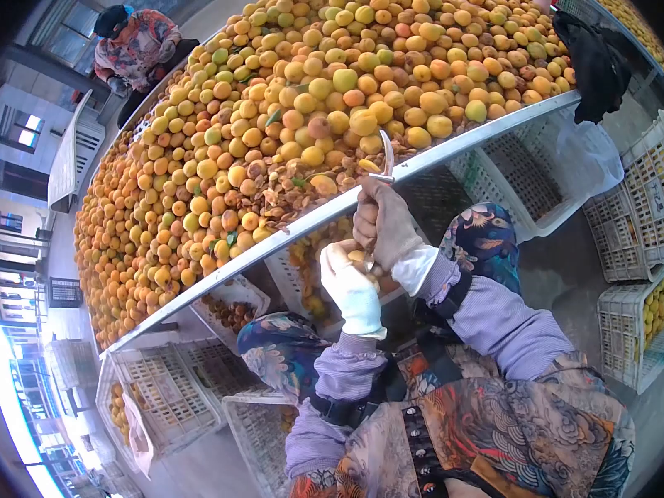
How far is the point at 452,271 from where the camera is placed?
0.29 metres

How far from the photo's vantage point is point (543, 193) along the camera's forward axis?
26.08 inches

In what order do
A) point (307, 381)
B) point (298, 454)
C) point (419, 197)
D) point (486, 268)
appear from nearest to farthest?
1. point (298, 454)
2. point (486, 268)
3. point (307, 381)
4. point (419, 197)

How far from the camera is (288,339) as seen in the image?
426mm

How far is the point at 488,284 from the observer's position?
27.6 cm

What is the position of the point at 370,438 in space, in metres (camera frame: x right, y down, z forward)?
(0.041, 0.206, 0.218)

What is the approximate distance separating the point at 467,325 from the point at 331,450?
0.782 feet

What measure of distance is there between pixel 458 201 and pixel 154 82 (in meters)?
1.64

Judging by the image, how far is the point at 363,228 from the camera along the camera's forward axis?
0.33 m

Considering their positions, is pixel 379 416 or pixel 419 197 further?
pixel 419 197

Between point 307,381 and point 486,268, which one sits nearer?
point 486,268

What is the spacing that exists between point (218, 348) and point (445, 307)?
928 millimetres

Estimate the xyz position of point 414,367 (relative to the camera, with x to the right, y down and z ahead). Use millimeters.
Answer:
(129, 186, 353)

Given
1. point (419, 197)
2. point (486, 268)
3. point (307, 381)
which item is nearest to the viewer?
point (486, 268)

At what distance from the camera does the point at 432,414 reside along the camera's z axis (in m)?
0.25

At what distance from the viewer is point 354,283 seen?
31.6 centimetres

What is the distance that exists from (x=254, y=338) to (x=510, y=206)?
65.4cm

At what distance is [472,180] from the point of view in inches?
26.35

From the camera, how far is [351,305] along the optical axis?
0.32 metres

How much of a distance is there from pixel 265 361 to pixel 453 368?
30.4cm

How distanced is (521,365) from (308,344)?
1.143 ft

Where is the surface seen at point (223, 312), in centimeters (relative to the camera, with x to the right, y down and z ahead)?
(-45.3, 26.4, 97.4)
